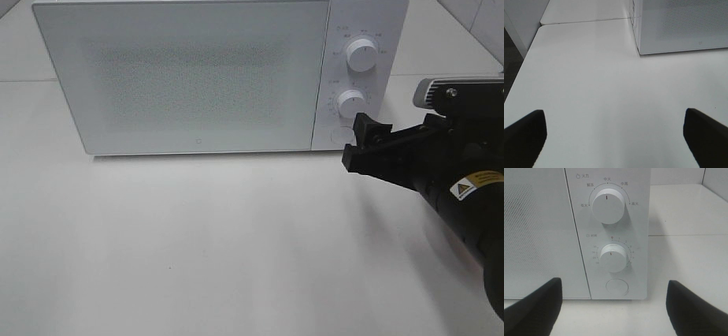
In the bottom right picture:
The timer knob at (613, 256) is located 10.7 centimetres from the end effector's fingertips.
